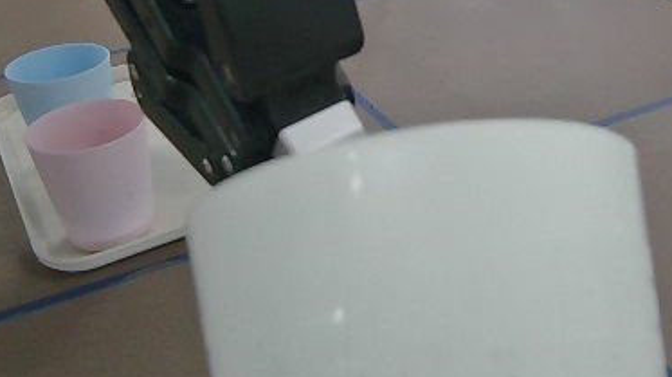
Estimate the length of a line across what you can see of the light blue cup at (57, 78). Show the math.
Actual span ≈ 7.2 cm
Edges: (14, 92), (108, 62)
Apparent span = sqrt((108 - 14)^2 + (92 - 62)^2) = 99 px
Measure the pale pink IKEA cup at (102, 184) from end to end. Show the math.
Actual span ≈ 10.2 cm
Edges: (76, 104), (122, 242)
Apparent span = sqrt((122 - 76)^2 + (242 - 104)^2) = 145 px
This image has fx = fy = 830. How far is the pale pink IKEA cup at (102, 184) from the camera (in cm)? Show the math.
Depth = focal length * actual span / apparent span = 830 * 10.2 / 145 = 58.4 cm
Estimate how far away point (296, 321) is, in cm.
12.4
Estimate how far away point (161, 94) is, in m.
0.243
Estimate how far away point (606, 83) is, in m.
0.755
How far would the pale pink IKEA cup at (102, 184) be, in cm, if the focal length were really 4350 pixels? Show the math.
Depth = focal length * actual span / apparent span = 4350 * 10.2 / 145 = 306.0 cm
